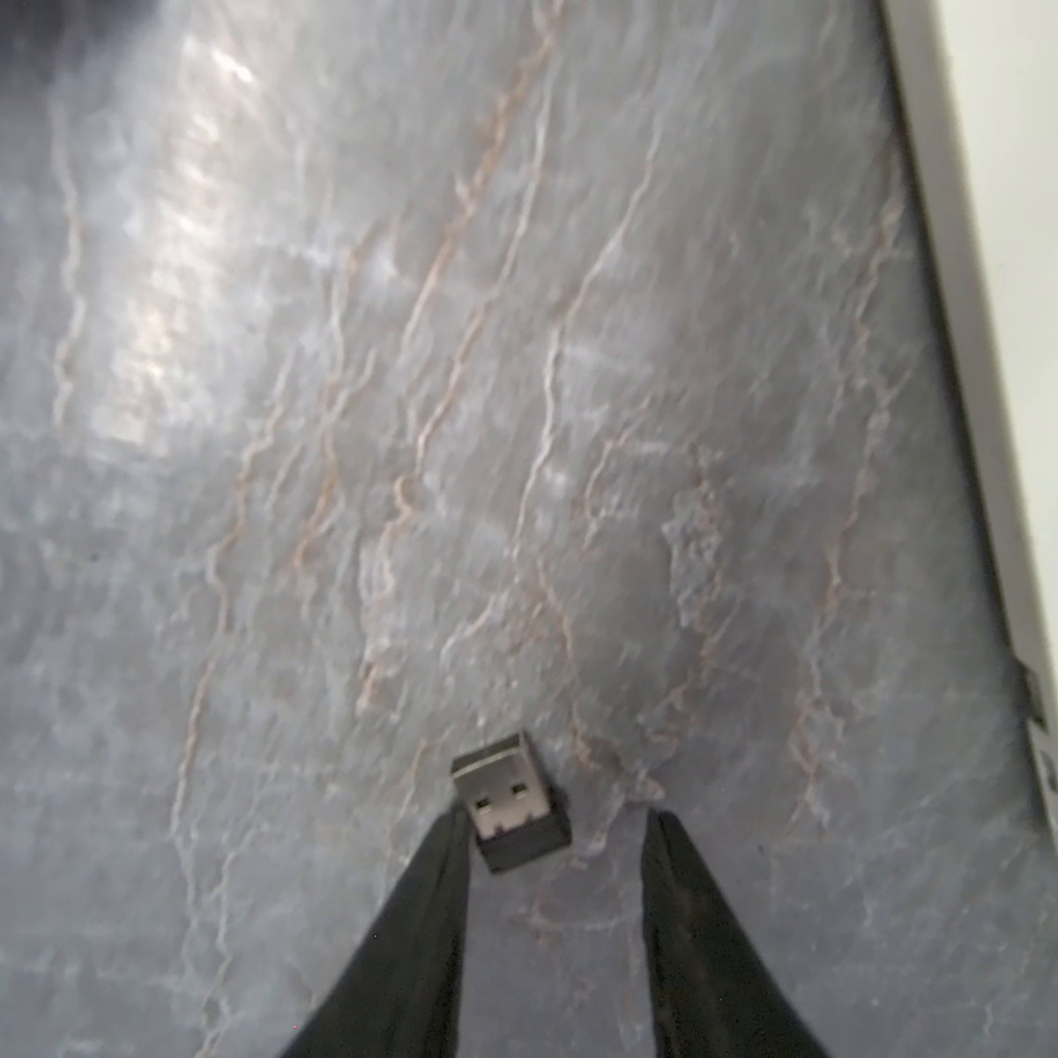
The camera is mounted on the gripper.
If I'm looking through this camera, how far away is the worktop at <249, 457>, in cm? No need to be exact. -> about 8 cm
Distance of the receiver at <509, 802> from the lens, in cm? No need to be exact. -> about 9 cm
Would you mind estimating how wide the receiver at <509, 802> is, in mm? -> about 14 mm
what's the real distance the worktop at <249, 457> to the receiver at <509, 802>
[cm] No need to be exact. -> about 6 cm
